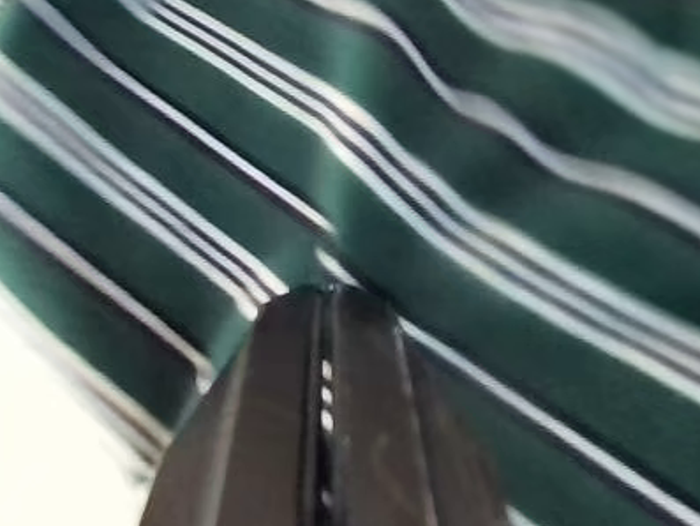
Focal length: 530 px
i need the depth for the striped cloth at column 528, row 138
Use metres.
0.085 metres.
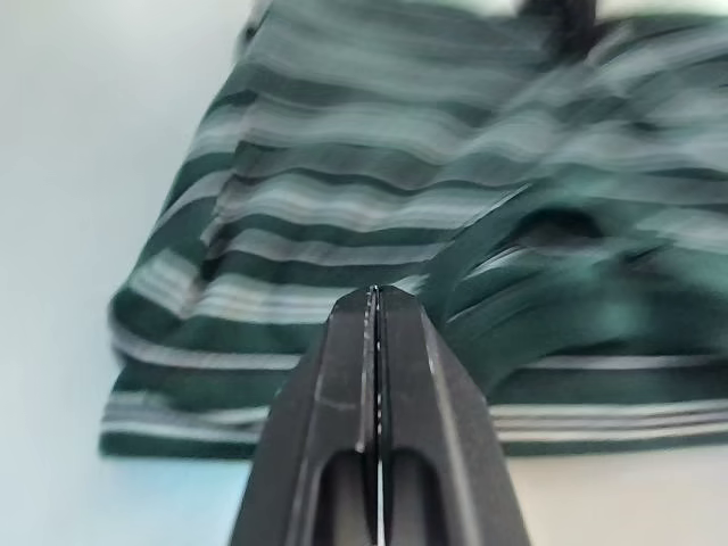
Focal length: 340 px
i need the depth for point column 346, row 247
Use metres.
0.140 metres.
